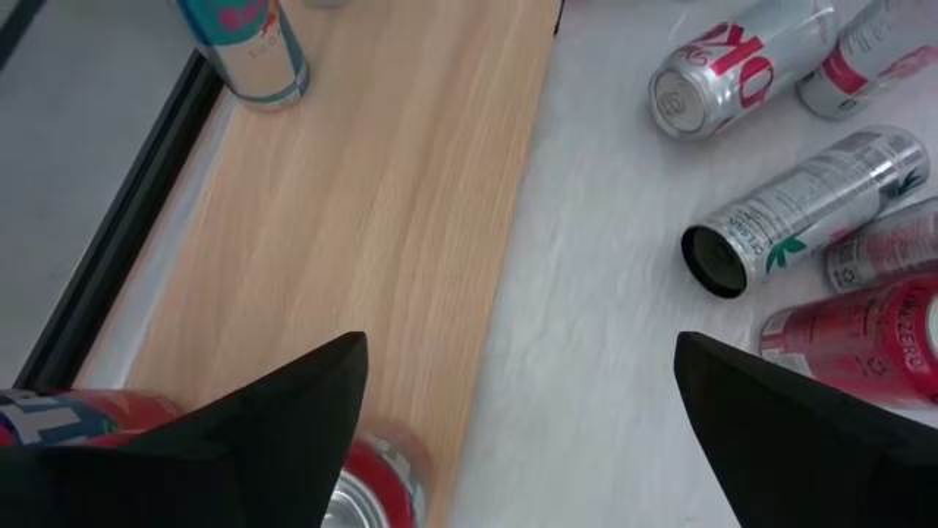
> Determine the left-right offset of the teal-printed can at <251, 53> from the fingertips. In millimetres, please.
136 mm to the left
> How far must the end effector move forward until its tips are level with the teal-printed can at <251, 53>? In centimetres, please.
19.3 cm
